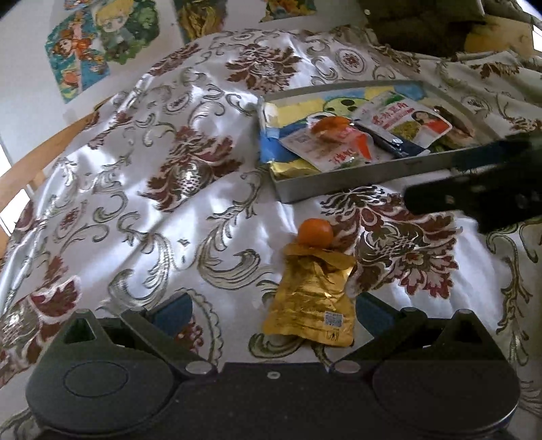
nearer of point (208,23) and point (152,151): point (152,151)
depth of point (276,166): 11.2 inches
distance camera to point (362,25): 25.5 inches
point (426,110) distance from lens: 11.7 inches
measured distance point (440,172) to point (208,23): 36.1 inches
